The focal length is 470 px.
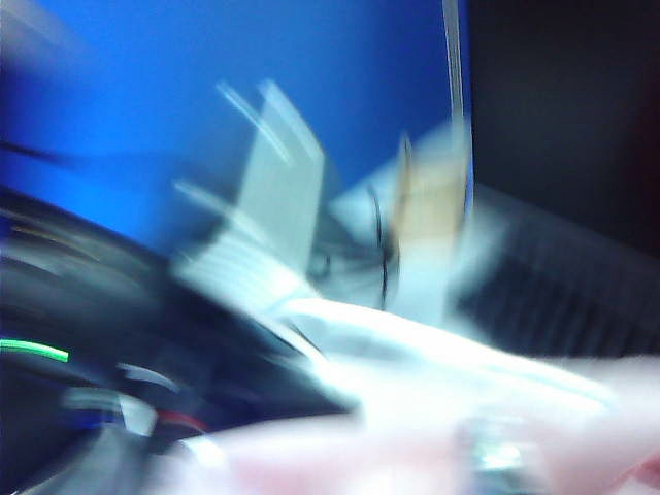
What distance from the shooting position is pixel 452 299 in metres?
0.511

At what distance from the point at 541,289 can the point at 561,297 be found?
19 mm

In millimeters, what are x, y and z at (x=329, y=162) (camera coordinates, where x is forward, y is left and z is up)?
(636, 9, 114)

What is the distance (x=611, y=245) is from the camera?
1.123ft

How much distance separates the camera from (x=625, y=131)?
27.6 centimetres

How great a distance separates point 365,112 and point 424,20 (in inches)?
5.29

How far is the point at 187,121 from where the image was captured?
49.5cm

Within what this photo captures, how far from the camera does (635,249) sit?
0.329 m

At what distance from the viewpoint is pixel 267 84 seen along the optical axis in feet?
1.718

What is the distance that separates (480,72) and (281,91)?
0.269 metres

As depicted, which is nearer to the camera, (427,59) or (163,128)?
(163,128)

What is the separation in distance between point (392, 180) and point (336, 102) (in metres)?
0.144

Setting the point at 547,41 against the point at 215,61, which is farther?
the point at 215,61

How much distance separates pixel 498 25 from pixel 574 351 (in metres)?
0.286

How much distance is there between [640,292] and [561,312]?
7.1 centimetres

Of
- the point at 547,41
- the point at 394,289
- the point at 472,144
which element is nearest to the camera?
the point at 547,41

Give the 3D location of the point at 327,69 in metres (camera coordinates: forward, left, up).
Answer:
(0.558, 0.010, 0.209)

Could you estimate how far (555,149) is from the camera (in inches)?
12.81

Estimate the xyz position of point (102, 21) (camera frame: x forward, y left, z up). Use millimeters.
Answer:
(404, 200, 193)

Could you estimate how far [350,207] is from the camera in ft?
2.167

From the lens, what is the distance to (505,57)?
1.005 ft

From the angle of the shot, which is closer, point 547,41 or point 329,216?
point 547,41

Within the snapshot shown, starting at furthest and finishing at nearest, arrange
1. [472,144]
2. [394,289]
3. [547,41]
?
[394,289] > [472,144] > [547,41]
